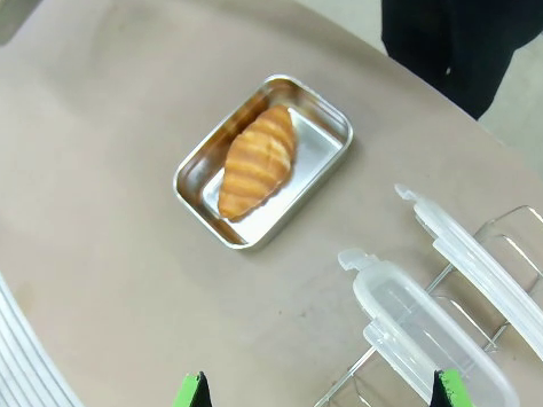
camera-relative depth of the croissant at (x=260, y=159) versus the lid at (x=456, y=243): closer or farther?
farther

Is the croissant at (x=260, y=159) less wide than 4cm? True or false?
false

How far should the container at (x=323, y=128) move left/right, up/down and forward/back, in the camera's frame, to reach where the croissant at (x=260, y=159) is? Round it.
7cm to the left, 4cm down and 3cm back

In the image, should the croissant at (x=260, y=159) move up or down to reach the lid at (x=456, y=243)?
down

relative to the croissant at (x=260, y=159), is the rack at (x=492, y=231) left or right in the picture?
right

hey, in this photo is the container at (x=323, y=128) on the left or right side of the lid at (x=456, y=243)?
left

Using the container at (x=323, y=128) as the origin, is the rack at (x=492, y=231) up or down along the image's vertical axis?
down

